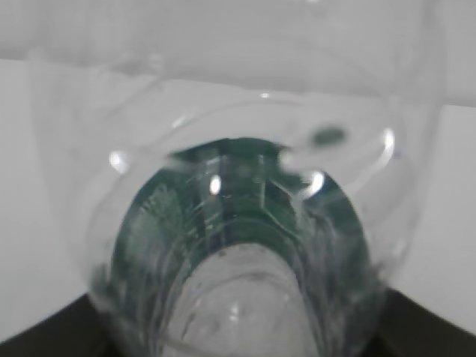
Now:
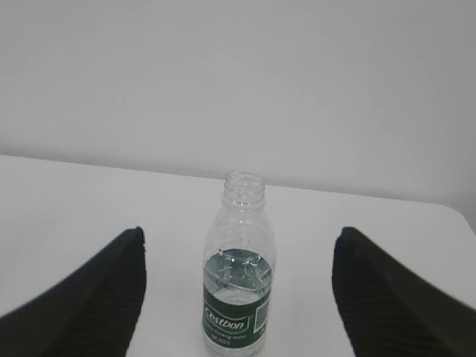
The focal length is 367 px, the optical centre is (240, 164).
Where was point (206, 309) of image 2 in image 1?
out of view
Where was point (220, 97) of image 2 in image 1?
out of view
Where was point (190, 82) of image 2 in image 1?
out of view
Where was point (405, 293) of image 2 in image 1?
on the gripper
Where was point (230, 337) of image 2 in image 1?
out of view
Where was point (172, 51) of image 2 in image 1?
out of view
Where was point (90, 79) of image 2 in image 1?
out of view
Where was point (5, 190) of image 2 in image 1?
out of view
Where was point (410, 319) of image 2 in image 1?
on the gripper
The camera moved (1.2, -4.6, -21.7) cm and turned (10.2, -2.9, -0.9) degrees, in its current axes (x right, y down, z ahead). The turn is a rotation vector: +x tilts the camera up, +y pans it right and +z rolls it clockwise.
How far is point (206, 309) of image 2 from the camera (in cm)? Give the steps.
Same point in image 1: out of view, so can't triangulate
Estimated depth ≈ 30.6 cm
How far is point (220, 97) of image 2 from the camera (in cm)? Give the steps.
Same point in image 1: out of view, so can't triangulate
Estimated depth ≈ 54.9 cm
